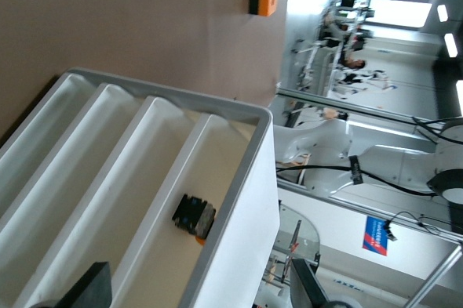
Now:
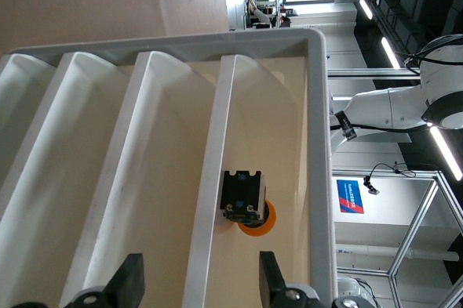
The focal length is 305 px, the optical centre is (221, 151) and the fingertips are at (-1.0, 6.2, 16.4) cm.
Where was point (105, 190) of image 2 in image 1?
[95, 188]
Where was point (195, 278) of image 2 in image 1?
[129, 255]
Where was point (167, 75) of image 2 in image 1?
[167, 113]
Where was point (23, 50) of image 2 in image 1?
[78, 71]
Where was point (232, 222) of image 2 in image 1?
[183, 231]
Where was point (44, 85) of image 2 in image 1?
[86, 98]
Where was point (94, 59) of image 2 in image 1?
[120, 91]
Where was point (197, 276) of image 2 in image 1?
[131, 254]
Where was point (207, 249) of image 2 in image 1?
[143, 240]
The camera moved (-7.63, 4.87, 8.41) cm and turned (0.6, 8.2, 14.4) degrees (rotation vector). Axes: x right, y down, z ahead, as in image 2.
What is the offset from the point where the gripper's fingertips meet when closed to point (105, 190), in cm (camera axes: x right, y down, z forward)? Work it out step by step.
Match in image 1: (95, 188)
Lens distortion: small
With the camera's turn undone = (95, 188) rotated by (-0.6, -8.2, -14.4) degrees = (56, 232)
Shift in x = 56 - 105 = -49 px
Pixels from centre = 56 - 221 = -165 px
Depth = (focal length * move right - pixels from centre * move ahead) / shift = (305 * (-7.63) - (-165) * 8.41) / (-49) = (-2327.15 - (-1387.65)) / (-49) = -939.5 / (-49) = 19.2 cm
Right of the camera = (x - centre x) * depth / focal length = (105 - 221) * 19.2 / 305 = -7.3 cm
Down from the camera = (y - centre y) * depth / focal length = (190 - 151) * 19.2 / 305 = 2.5 cm
Offset = (right, down, depth) - fingertips = (-7.3, 2.5, 19.2) - (-1.0, 6.2, 16.4) = (-6.3, -3.7, 2.8) cm
Between the fingers? no
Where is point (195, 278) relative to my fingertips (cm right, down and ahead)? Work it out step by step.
Match in image 1: (129, 255)
Lens distortion: small
With the camera's turn undone = (129, 255) rotated by (-0.6, -8.2, -14.4) degrees = (110, 290)
Shift in x = 110 - 195 = -85 px
Pixels from centre = 110 - 221 = -111 px
Depth = (focal length * move right - pixels from centre * move ahead) / shift = (305 * (-7.63) - (-111) * 8.41) / (-85) = (-2327.15 - (-933.51)) / (-85) = -1393.64 / (-85) = 16.4 cm
Right of the camera = (x - centre x) * depth / focal length = (195 - 221) * 16.4 / 305 = -1.4 cm
Down from the camera = (y - centre y) * depth / focal length = (278 - 151) * 16.4 / 305 = 6.8 cm
Offset = (right, down, depth) - fingertips = (-1.4, 6.8, 16.4) - (-1.0, 6.2, 16.4) = (-0.4, 0.6, 0.0) cm
Between the fingers? yes
